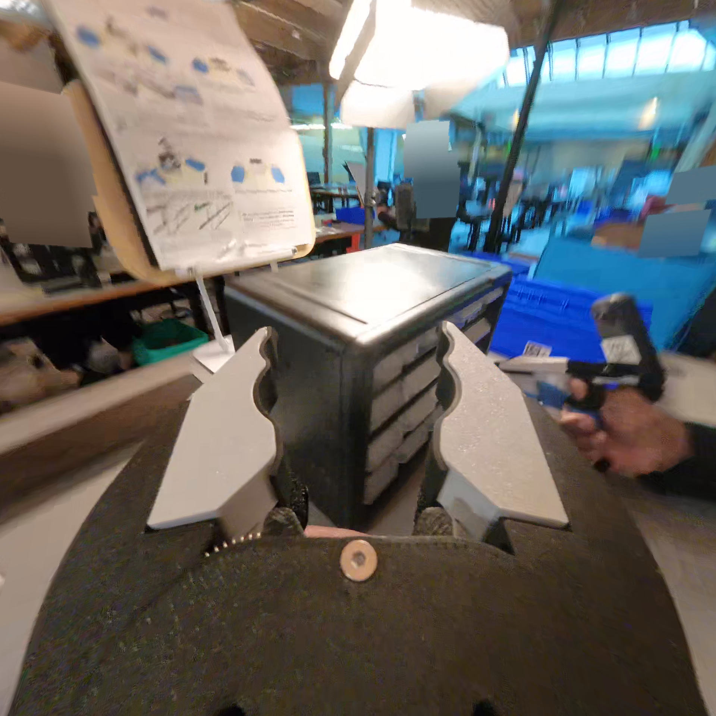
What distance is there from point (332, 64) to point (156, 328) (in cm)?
184.8

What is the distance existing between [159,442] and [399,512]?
290 mm

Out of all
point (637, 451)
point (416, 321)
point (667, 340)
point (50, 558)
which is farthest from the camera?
point (667, 340)

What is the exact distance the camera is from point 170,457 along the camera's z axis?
7.2cm

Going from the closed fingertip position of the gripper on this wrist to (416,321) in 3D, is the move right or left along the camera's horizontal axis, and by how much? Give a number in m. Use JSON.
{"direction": "right", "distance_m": 0.041}

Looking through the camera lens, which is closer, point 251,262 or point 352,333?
point 352,333

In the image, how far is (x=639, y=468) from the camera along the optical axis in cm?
31.8

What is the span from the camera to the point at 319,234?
6.875ft

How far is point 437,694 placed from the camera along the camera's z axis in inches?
1.49

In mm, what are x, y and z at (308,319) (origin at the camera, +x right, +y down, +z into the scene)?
(-33, -26, 202)

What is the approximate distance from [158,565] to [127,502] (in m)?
0.017

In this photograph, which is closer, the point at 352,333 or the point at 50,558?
the point at 352,333

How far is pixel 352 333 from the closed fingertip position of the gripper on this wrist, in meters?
0.034

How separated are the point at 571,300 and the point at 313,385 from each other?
67.0 cm

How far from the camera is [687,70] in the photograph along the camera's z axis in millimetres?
3869

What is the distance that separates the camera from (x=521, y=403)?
0.289 feet

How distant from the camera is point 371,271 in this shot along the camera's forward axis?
29.8 cm

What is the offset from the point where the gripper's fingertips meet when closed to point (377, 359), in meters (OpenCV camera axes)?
(0.012, 0.017, 0.034)

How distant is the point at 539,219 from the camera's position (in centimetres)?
462.1

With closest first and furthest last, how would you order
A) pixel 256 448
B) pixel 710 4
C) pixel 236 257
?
pixel 256 448 < pixel 236 257 < pixel 710 4

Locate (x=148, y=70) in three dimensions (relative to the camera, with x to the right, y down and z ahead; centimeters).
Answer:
(-27.7, -38.0, 39.7)

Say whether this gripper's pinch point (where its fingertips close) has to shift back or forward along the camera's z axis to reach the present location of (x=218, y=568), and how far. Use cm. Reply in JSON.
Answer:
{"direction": "back", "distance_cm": 10.3}

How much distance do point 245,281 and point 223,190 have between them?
31.1 cm

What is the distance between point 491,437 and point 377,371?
118 mm

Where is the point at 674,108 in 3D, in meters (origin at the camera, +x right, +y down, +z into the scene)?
(4.223, -3.336, 4.014)

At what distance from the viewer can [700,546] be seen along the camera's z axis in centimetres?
29.3

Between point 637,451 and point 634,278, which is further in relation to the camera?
point 634,278
